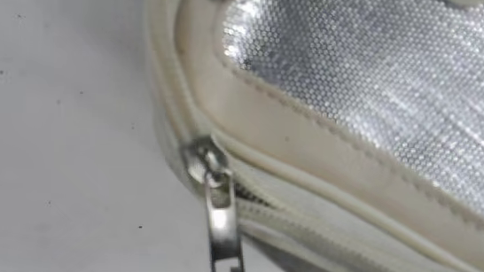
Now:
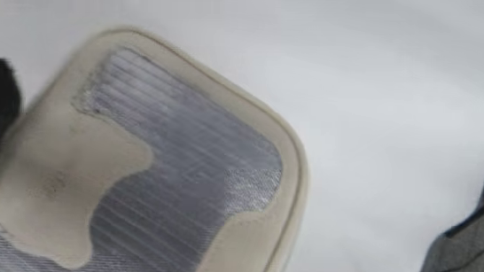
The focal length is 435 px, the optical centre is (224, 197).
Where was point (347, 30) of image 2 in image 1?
out of view
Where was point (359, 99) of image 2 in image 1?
out of view
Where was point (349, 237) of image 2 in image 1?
out of view
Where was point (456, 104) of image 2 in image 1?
out of view
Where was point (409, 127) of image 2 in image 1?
out of view
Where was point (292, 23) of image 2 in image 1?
out of view
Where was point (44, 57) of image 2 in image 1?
out of view
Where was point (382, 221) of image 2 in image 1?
out of view
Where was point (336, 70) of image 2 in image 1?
out of view
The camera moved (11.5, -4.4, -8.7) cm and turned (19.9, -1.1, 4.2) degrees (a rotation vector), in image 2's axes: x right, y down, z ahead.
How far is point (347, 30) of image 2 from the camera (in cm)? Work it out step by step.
In image 1: out of view, so can't triangulate
Depth by eye: about 44.5 cm
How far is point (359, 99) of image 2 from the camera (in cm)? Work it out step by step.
In image 1: out of view, so can't triangulate
Depth by eye: about 41.2 cm
